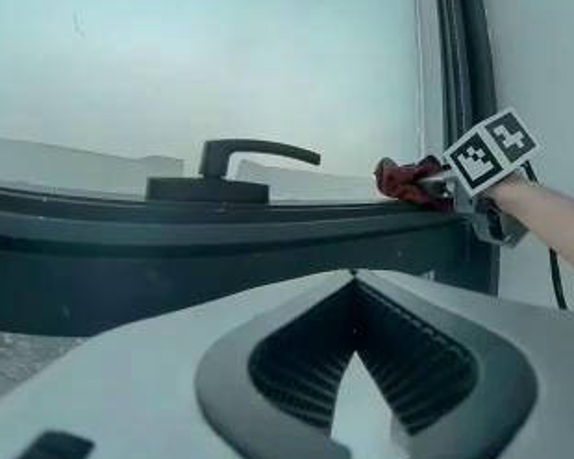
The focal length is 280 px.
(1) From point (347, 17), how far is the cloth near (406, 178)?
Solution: About 0.275 m
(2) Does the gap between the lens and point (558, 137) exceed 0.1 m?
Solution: Yes
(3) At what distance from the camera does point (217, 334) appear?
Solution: About 0.082 m
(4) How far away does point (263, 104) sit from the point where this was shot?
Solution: About 0.314 m
